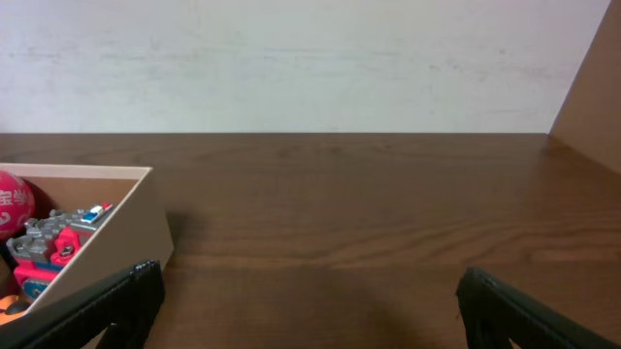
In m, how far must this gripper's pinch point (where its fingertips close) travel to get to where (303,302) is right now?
0.211

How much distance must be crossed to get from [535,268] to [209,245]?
351mm

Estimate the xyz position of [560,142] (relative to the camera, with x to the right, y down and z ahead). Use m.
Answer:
(0.495, -0.061, 0.611)

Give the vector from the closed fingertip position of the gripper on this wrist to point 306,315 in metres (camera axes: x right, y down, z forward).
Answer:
(-0.001, 0.091, 0.182)

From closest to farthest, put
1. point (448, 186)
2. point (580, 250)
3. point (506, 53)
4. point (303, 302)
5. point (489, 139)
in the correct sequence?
1. point (303, 302)
2. point (580, 250)
3. point (448, 186)
4. point (506, 53)
5. point (489, 139)

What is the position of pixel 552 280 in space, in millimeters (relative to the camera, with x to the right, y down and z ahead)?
(249, 109, 317)

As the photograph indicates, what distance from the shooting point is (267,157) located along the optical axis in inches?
20.61

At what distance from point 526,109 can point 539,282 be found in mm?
424

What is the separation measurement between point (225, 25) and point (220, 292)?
0.413 metres

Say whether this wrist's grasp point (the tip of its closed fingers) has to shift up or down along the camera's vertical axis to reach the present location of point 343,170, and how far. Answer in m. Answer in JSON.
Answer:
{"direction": "up", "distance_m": 0.040}

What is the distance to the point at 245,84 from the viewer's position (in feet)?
1.830

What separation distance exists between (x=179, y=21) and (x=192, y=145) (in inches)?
7.95

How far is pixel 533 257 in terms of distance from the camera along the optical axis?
34.4 cm

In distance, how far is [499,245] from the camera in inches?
14.16

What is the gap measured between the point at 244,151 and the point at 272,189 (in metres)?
0.128

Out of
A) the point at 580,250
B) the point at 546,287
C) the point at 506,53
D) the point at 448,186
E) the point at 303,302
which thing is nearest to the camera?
the point at 303,302

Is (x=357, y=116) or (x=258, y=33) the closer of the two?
(x=258, y=33)

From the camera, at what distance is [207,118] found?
58.6 centimetres

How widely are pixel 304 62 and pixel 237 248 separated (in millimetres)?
346

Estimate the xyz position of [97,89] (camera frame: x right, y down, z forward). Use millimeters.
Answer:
(-370, -147, 549)

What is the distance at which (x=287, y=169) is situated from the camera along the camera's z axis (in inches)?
19.45

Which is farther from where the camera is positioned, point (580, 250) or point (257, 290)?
point (580, 250)

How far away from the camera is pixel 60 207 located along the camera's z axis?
0.305 metres

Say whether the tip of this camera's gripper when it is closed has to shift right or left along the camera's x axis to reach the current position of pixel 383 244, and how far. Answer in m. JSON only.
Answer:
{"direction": "right", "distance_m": 0.086}

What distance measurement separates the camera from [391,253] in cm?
34.4

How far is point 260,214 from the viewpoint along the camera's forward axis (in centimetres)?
39.7
